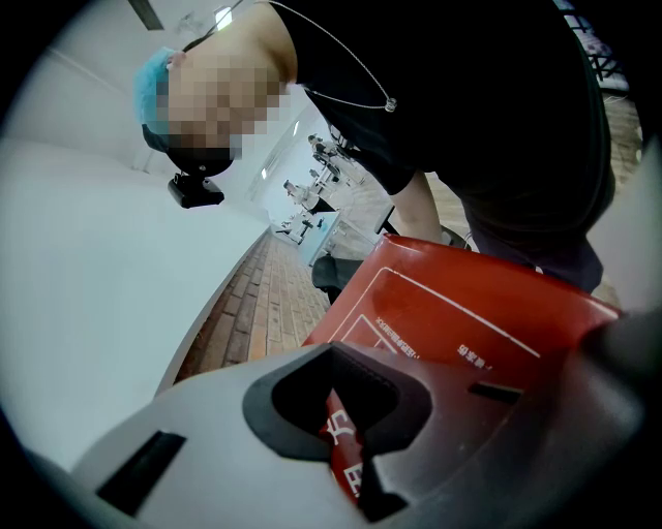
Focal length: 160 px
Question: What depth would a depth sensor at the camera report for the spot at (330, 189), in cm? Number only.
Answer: 401.5

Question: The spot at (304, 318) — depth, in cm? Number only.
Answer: 74.5

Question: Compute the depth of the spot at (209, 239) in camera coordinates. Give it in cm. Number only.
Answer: 57.5

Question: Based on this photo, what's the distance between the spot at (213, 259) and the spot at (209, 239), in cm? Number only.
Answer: 20.8

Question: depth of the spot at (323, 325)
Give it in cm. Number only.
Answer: 15.5

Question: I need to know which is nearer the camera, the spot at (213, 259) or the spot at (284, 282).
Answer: spot at (213, 259)

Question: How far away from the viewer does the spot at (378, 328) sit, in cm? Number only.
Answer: 10.3

